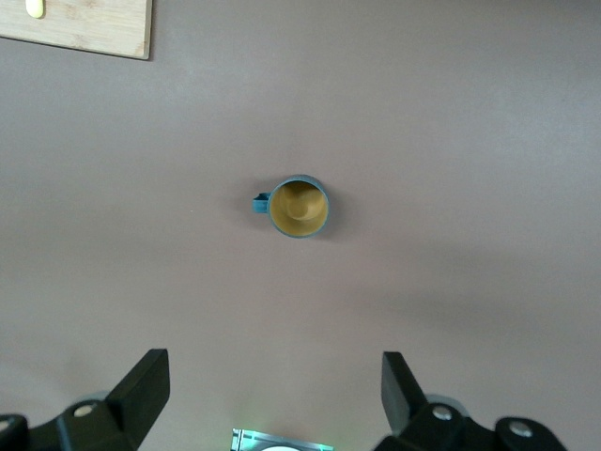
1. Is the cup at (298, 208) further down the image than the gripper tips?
Nope.
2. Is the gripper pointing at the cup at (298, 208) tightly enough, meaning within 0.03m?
Nope.
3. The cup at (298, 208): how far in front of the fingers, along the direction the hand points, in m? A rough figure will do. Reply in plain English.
Counting only the direction the gripper points, the cup at (298, 208) is ahead of the jaw tips by 0.42m.
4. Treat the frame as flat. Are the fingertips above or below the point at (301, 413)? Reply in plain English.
The fingertips appear above the point at (301, 413) in the frame.
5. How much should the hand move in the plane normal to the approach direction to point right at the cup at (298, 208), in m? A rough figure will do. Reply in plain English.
Aligning the claw with the cup at (298, 208) in gripper coordinates takes 0.01m right and 0.04m up.
